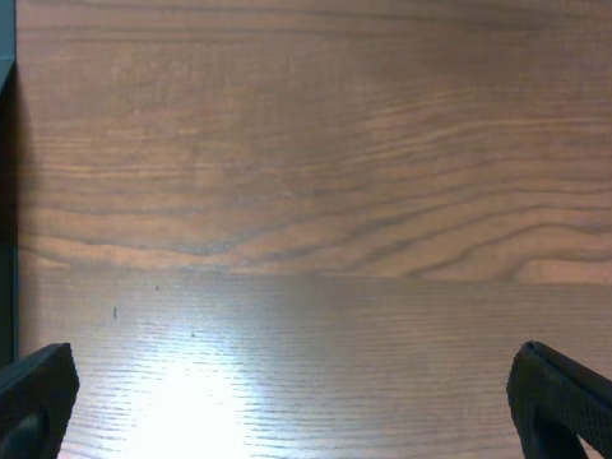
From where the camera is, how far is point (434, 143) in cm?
33.0

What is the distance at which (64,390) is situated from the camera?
0.085 metres

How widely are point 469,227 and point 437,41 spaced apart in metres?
0.147

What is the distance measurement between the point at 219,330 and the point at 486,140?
0.258 meters

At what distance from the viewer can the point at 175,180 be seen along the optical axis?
1.114ft

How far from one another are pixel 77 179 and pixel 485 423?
1.271 feet

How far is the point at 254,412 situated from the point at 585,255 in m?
0.282

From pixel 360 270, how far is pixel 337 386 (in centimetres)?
9.4

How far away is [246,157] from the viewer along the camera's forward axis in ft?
1.104

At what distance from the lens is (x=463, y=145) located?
0.329 m

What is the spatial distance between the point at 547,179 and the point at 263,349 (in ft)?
0.839

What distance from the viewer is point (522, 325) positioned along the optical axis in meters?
0.327

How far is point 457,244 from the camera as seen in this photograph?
0.329 meters

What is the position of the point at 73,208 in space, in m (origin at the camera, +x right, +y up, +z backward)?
(-0.203, 0.018, -0.344)

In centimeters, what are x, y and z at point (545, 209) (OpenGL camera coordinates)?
(17.9, 1.5, -32.6)

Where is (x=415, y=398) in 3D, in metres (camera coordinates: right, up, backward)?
(0.084, -0.132, -0.330)

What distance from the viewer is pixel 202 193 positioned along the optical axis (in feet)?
1.110

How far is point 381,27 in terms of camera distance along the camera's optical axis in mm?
331
